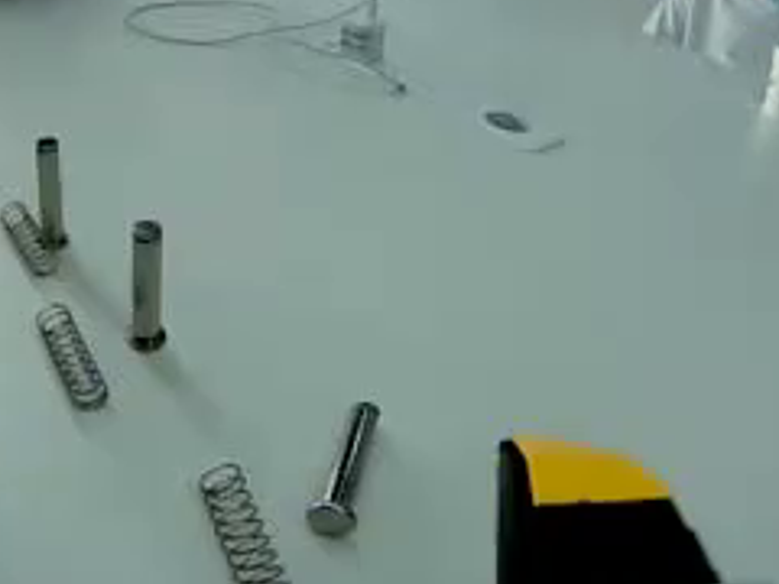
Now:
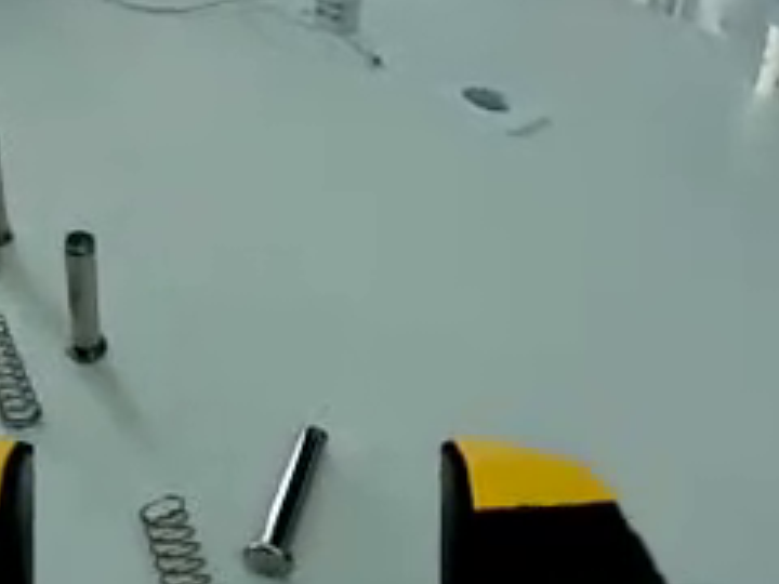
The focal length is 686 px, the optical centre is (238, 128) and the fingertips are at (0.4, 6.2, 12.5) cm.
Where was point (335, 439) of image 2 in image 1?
[383, 415]
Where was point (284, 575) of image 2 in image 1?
[344, 535]
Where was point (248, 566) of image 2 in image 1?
[309, 526]
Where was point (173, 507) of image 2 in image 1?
[231, 475]
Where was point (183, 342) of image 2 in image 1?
[234, 336]
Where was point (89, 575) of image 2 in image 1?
[149, 540]
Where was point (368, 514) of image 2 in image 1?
[417, 487]
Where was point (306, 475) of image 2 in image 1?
[362, 445]
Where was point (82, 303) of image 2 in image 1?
[146, 294]
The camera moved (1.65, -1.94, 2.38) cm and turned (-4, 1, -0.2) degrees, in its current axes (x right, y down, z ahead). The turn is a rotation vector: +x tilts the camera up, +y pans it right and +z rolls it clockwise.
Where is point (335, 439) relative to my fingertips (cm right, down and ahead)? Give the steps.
In image 1: (383, 415)
Lens distortion: noticeable, but triangulation still works here
With the camera's turn undone = (383, 415) rotated by (4, -1, 0.2) degrees = (366, 360)
Shift in y = 360 - 439 = -79 px
Pixels from centre = 360 - 128 = 232 px
Depth = (focal length · move down - pixels from centre · move ahead) / shift = (686 · (-1.94) - 232 · 2.38) / (-79) = (-1330.84 - 552.16) / (-79) = -1883 / (-79) = 23.8 cm
Right of the camera ≈ 3.7 cm
Down from the camera ≈ 11.7 cm
Offset = (right, down, depth) - fingertips = (3.7, 11.7, 23.8) - (0.4, 6.2, 12.5) = (3.3, 5.5, 11.3) cm
Between the fingers? no
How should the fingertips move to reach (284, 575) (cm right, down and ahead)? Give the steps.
In image 1: (344, 535)
Lens distortion: too large to triangulate
Depth by eye ≈ 18.3 cm
Right of the camera ≈ 1.4 cm
Down from the camera ≈ 14.1 cm
Offset = (right, down, depth) - fingertips = (1.4, 14.1, 18.3) - (0.4, 6.2, 12.5) = (1.0, 7.9, 5.8) cm
Between the fingers? no
